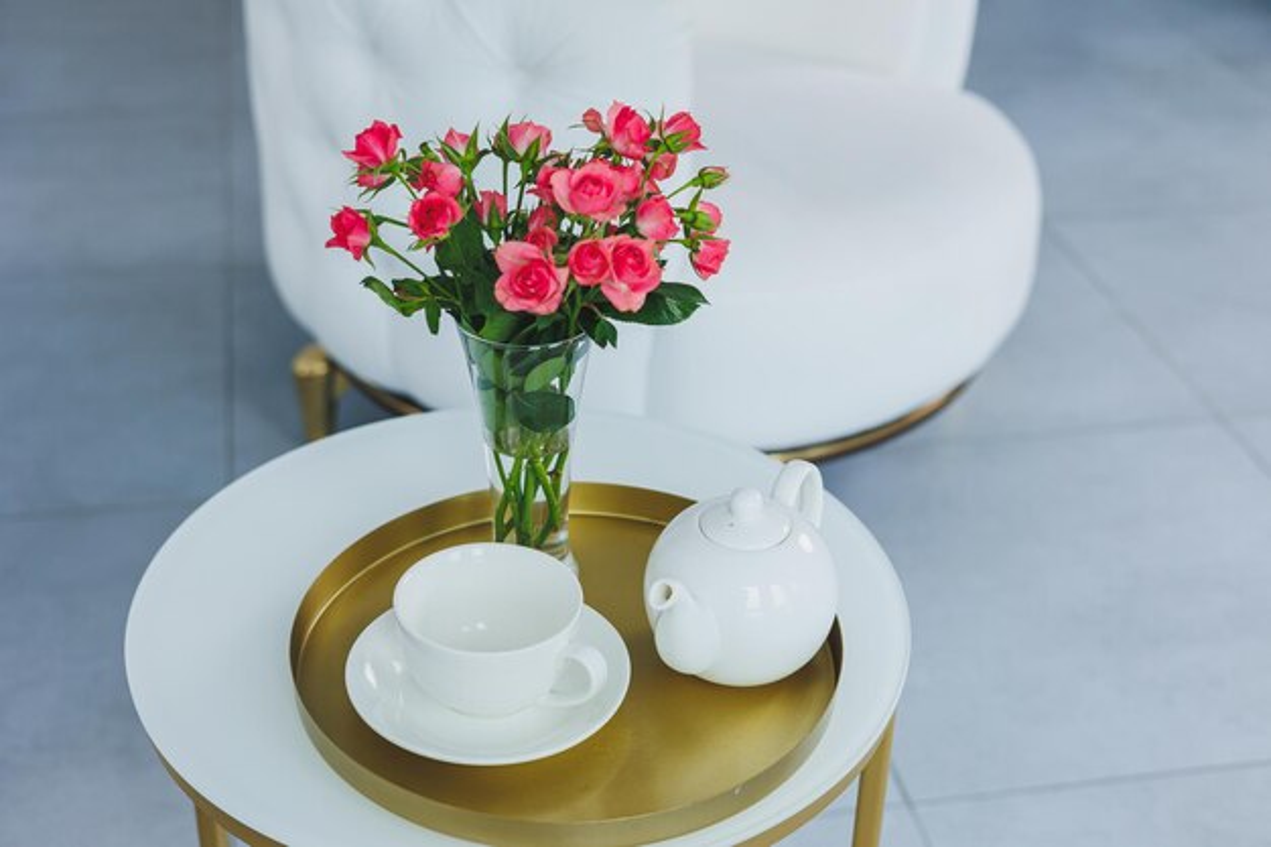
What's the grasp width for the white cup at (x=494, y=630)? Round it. around 0.1 m
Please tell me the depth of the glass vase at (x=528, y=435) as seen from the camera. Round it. around 1.6 m
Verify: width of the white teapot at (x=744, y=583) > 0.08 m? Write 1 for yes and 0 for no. 1
